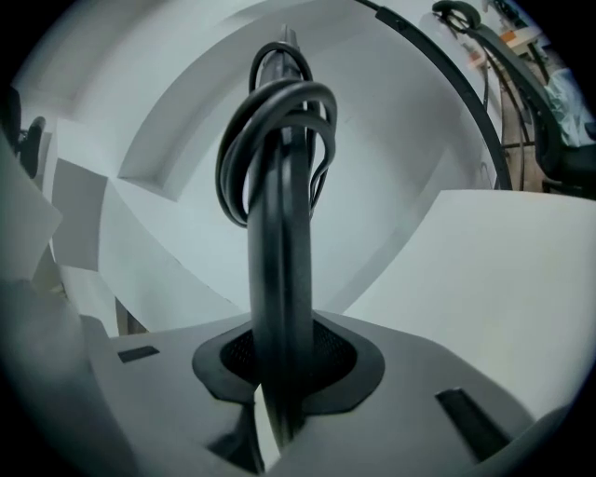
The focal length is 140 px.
Input: How far back from the lens is point (365,207) (millimeters)? Roughly is fine.
Output: 444 mm.
Input: How far do you reckon point (182,152) is from point (345,225) (millimeters)? Roughly is fine.
Output: Roughly 633 mm.
Input: Report the point-to-point distance between point (353,229) and point (365,207). [millimeters] Roughly is fine.
Output: The distance is about 87 mm.
Input: Which is further off, point (227,309) or point (182,153)?
Output: Point (182,153) is further away.
Input: So how far away from us is point (345,121) in this picture (millimeters)? Roughly is fine.
Output: Estimated at 374 mm.
Input: i need the depth for point (182,152)
[millimeters] Roughly is fine.
Output: 368 mm or so.
Input: What is the true 3D distance from point (182,153) to point (345,121) (millimeters)? Roughly is fine.
Output: Looks like 569 mm.
